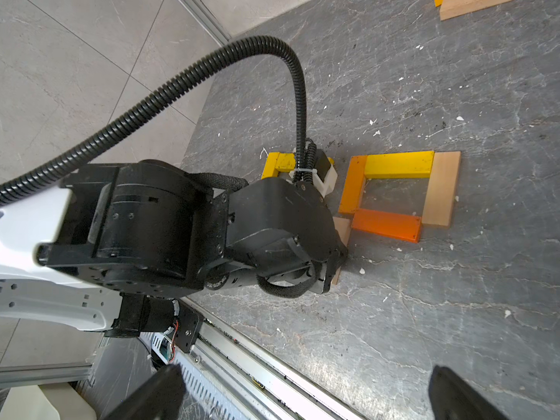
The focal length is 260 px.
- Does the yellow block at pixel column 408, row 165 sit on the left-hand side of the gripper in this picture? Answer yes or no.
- No
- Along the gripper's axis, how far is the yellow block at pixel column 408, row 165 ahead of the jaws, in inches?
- The yellow block at pixel column 408, row 165: 11.1 in.
